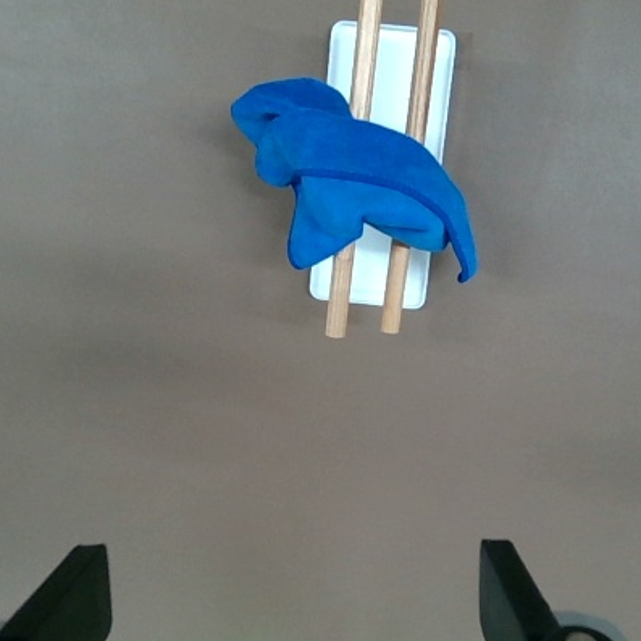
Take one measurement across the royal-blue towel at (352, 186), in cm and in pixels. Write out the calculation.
True span ≈ 10.3 cm
Opposite edges: (294, 210), (432, 155)
Span in pixels = sqrt((432 - 294)^2 + (210 - 155)^2) = 149 px
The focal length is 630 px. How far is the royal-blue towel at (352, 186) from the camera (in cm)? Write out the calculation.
Distance from the camera = focal length * true span / span in pixels = 630 * 10.3 / 149 = 43.6 cm
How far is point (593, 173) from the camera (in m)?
0.54
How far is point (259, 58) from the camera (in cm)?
53.9
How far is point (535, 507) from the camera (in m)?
0.61
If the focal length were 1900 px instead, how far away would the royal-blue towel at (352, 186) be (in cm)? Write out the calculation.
Distance from the camera = focal length * true span / span in pixels = 1900 * 10.3 / 149 = 131.3 cm
